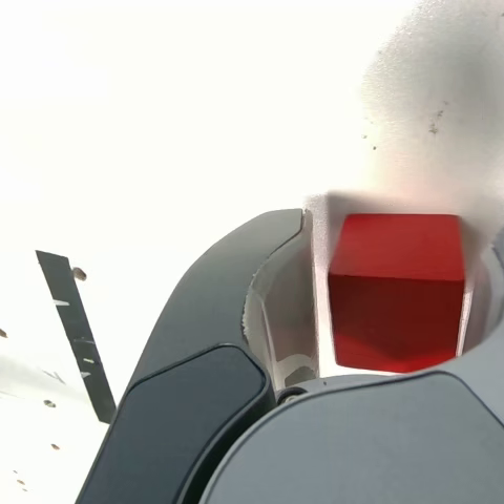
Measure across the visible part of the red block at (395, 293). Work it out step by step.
Actual size ≈ 3.7 cm
Endpoints: (329, 293), (463, 293)
Apparent size = 463 − 329 = 134 px
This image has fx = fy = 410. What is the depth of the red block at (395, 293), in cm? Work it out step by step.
Depth = focal length × actual size ÷ apparent size = 410 × 3.7 ÷ 134 = 11.3 cm
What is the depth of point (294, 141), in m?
0.147
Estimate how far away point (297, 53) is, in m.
0.131
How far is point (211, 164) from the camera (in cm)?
16.0
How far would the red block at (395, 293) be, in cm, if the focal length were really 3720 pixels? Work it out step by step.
Depth = focal length × actual size ÷ apparent size = 3720 × 3.7 ÷ 134 = 102.7 cm
